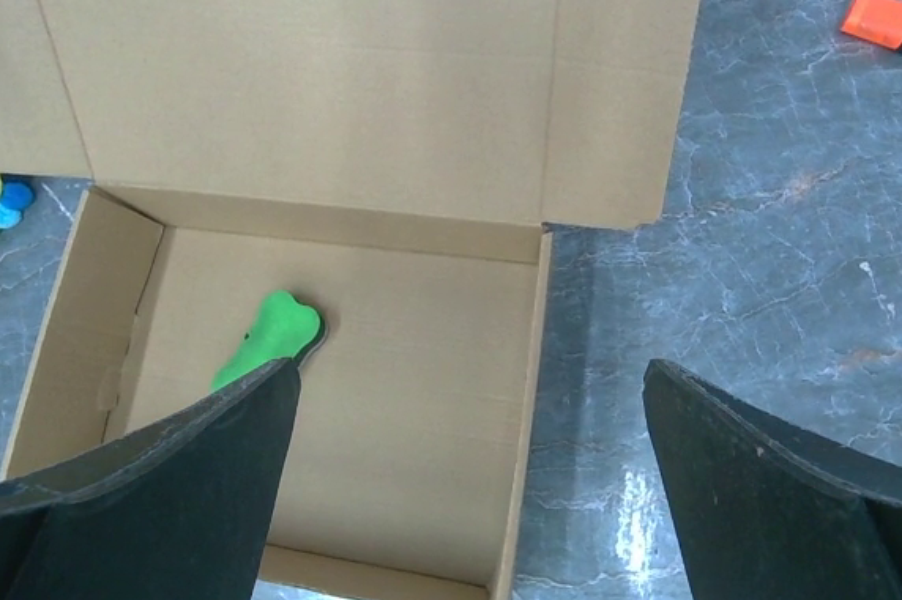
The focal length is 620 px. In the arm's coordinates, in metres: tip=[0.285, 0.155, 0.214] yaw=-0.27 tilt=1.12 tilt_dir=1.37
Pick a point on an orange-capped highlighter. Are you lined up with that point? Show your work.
Orange-capped highlighter: pixel (898, 25)
Spot straight below the gripper: (518, 407)
Error right in the picture ≈ 0.216 m
Error up in the picture ≈ 0.208 m
Picture right, in the arm's axes = (cos(yaw), sin(yaw)) = (cos(-0.27), sin(-0.27)) = (0.964, -0.267)
Picture up, in the arm's axes = (-sin(yaw), cos(yaw)) = (0.267, 0.964)
Move = error right × picture right + error up × picture up = 0.216 × (0.964, -0.267) + 0.208 × (0.267, 0.964) = (0.264, 0.143) m
New position = tip + move = (0.285, 0.155) + (0.264, 0.143) = (0.549, 0.298) m
Distance to move = √(0.264² + 0.143²) = 0.300 m
Lined up (within 0.02 m)? 0.300 ≥ 0.02, so no
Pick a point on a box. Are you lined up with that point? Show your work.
Box: pixel (344, 109)
Spot straight below the gripper: (518, 407)
Error right in the picture ≈ -0.072 m
Error up in the picture ≈ 0.134 m
Picture right, in the arm's axes = (cos(yaw), sin(yaw)) = (cos(-0.27), sin(-0.27)) = (0.964, -0.267)
Picture up, in the arm's axes = (-sin(yaw), cos(yaw)) = (0.267, 0.964)
Move = error right × picture right + error up × picture up = -0.072 × (0.964, -0.267) + 0.134 × (0.267, 0.964) = (-0.034, 0.148) m
New position = tip + move = (0.285, 0.155) + (-0.034, 0.148) = (0.251, 0.303) m
Distance to move = √((-0.034)² + 0.148²) = 0.152 m
Lined up (within 0.02 m)? 0.152 ≥ 0.02, so no
